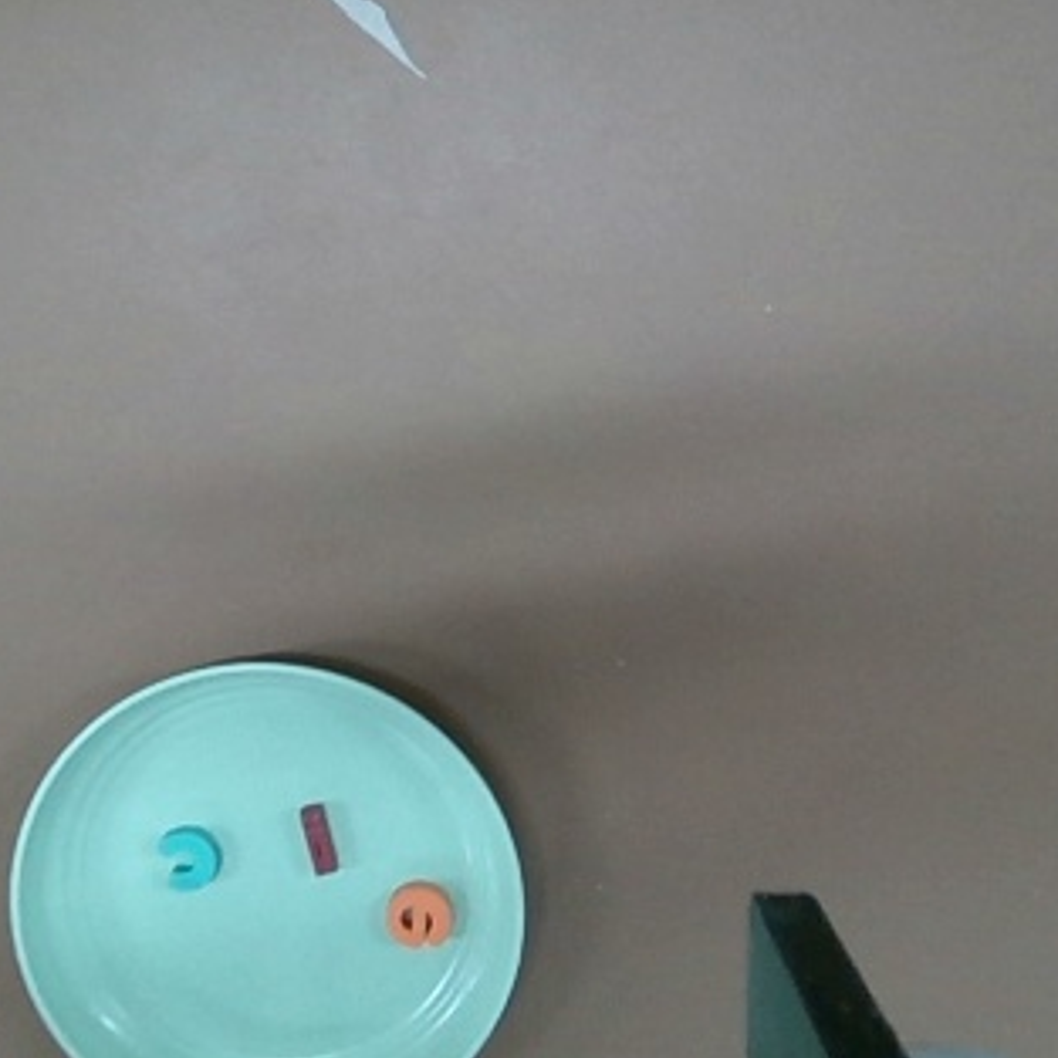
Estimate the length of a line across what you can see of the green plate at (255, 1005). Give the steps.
Actual span ≈ 19.6 cm
Edges: (11, 905), (522, 905)
Span in pixels = 522 - 11 = 511 px
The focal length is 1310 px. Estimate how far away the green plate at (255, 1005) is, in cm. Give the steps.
Distance = focal length × actual span / span in pixels = 1310 × 19.6 / 511 = 50.2 cm
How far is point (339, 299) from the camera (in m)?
0.497
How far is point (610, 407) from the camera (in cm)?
50.1
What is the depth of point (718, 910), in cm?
52.3
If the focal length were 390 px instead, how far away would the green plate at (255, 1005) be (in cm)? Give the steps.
Distance = focal length × actual span / span in pixels = 390 × 19.6 / 511 = 15.0 cm
